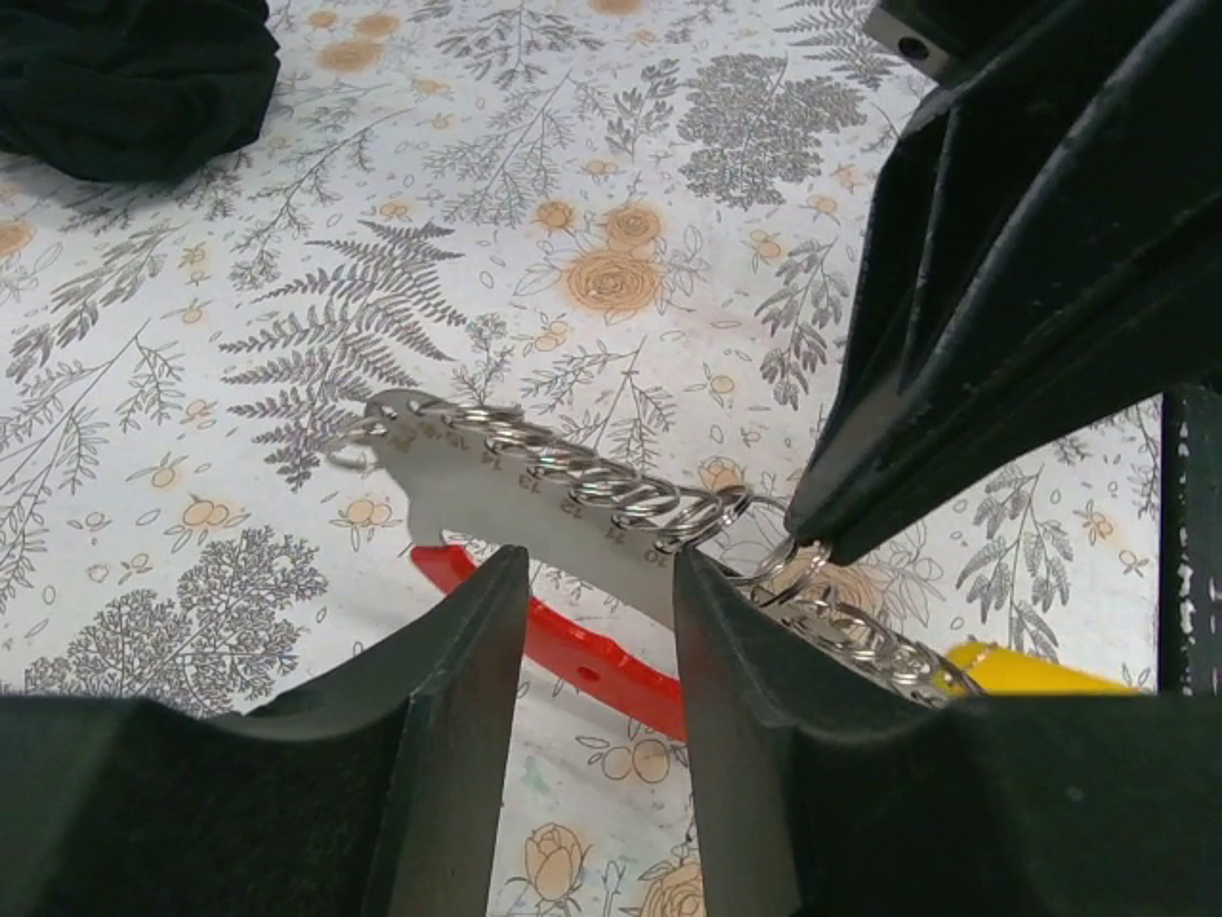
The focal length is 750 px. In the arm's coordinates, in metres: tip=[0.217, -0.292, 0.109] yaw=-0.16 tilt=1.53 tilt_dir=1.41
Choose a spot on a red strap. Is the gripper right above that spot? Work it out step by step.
Red strap: at (569, 650)
Going straight down, the gripper lands at: (597, 669)
Gap right in the picture ~ -0.007 m
Gap up in the picture ~ 0.003 m
Picture right, in the arm's axes = (cos(yaw), sin(yaw)) = (cos(-0.16), sin(-0.16)) = (0.987, -0.159)
Picture up, in the arm's axes = (-sin(yaw), cos(yaw)) = (0.159, 0.987)
Move = gap right * picture right + gap up * picture up = -0.007 * (0.987, -0.159) + 0.003 * (0.159, 0.987) = (-0.006, 0.004) m
Target = tip + move = (0.217, -0.292) + (-0.006, 0.004) = (0.211, -0.288) m
Length of the move = sqrt((-0.006)**2 + 0.004**2) = 0.007 m
Lined up (within 0.02 m)? 0.007 < 0.02, so yes
